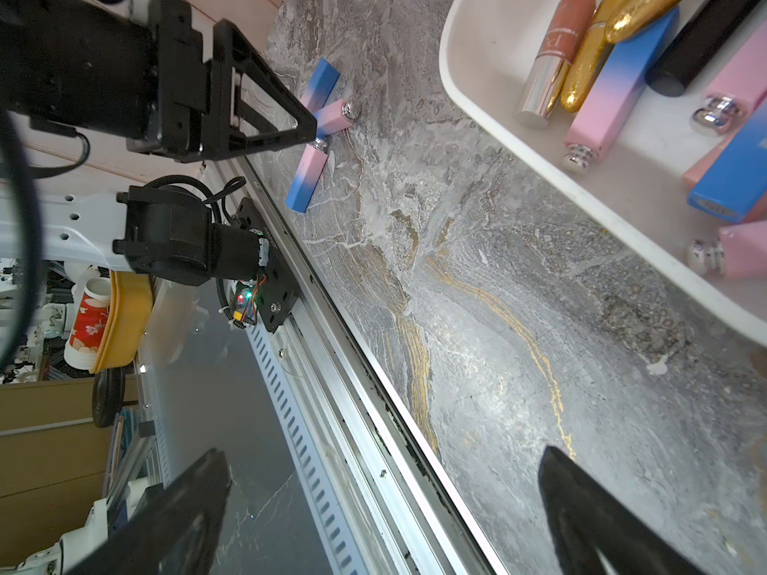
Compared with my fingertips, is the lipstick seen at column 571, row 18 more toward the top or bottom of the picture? top
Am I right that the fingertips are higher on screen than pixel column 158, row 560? yes
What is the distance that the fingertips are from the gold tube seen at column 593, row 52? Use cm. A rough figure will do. 23
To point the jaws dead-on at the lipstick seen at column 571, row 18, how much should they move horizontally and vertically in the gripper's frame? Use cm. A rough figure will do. right: 11, then up: 13
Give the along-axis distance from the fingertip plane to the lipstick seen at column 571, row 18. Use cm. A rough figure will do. 17
